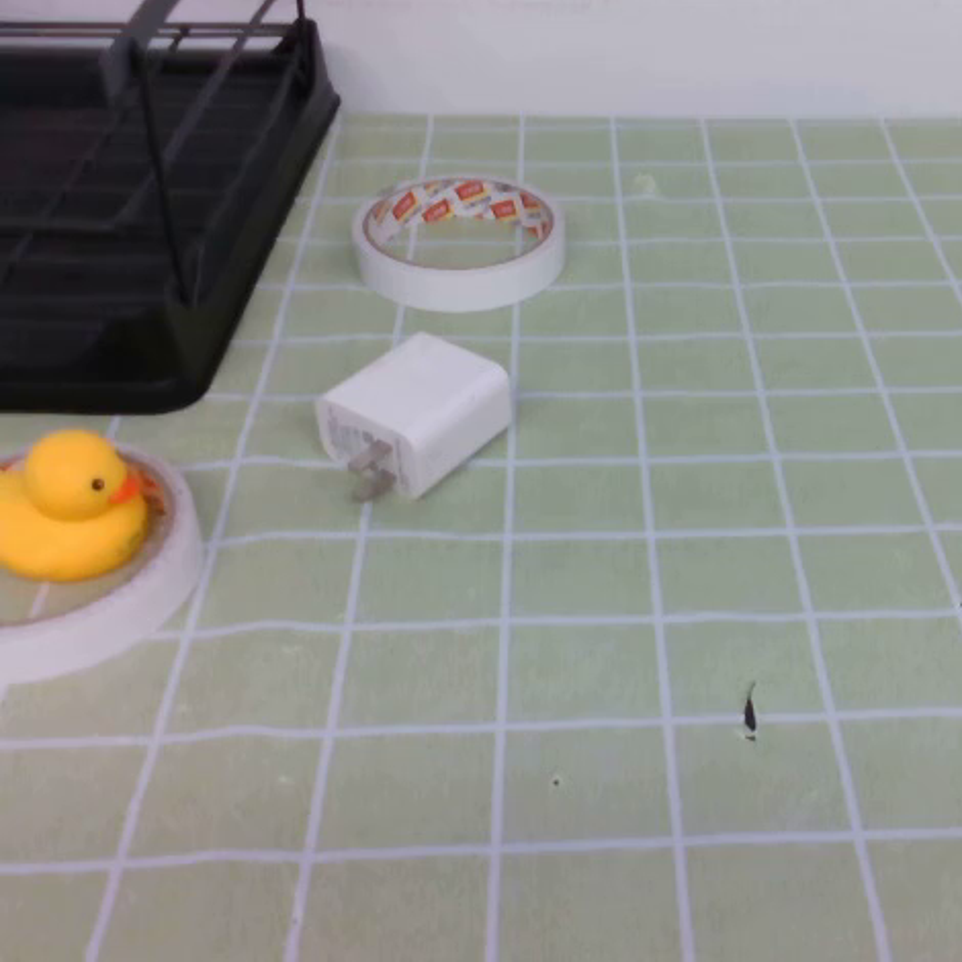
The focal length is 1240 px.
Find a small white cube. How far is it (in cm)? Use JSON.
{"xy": [434, 400], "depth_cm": 40.0}
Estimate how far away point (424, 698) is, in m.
0.34
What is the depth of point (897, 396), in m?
0.46
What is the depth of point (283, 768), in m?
0.32
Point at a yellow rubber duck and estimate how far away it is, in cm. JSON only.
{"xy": [70, 502], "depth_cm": 35.0}
